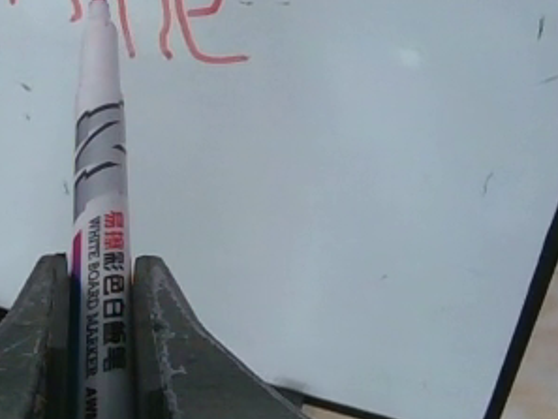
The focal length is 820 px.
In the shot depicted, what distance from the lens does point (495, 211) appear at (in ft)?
1.002

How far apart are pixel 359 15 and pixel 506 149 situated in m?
0.068

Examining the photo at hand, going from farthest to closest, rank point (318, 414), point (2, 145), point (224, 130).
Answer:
point (318, 414), point (2, 145), point (224, 130)

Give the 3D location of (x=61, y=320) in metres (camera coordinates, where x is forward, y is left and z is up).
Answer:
(0.103, 0.028, -0.014)

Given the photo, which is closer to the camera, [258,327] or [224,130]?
[224,130]

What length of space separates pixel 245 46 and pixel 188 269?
0.105 metres

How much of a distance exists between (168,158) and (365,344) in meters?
0.112

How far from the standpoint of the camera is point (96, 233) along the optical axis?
5.19 inches

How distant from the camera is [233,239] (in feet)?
1.097

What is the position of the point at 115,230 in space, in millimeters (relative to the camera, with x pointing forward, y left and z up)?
(133, 27, -3)

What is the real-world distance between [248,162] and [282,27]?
0.185 ft

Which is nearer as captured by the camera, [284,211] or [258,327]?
[284,211]

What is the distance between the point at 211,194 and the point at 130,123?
0.043 meters

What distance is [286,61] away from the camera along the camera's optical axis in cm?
28.9

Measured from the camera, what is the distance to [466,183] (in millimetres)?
302

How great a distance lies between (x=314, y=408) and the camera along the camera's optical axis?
389mm

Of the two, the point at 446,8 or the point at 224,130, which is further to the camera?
the point at 224,130

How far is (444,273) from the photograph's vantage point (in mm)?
324

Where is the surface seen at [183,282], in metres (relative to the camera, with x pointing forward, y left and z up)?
(0.351, 0.042, -0.031)

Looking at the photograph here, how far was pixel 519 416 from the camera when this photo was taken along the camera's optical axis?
1.283ft

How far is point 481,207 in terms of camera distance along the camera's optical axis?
305 mm

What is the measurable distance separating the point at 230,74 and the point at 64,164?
0.086 metres

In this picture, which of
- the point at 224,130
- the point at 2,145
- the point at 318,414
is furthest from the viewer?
the point at 318,414
